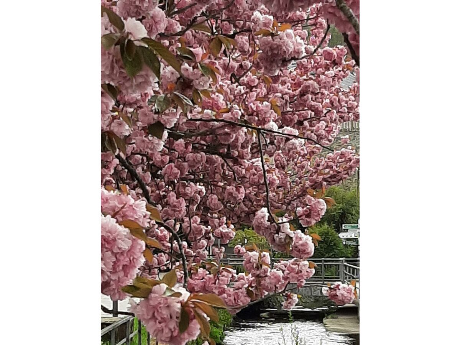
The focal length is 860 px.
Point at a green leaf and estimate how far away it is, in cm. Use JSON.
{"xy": [163, 53], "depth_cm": 147.6}
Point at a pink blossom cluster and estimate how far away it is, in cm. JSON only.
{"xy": [118, 257], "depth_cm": 149.1}
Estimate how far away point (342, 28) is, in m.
1.579
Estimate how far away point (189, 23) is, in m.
1.598
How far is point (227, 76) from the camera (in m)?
1.616
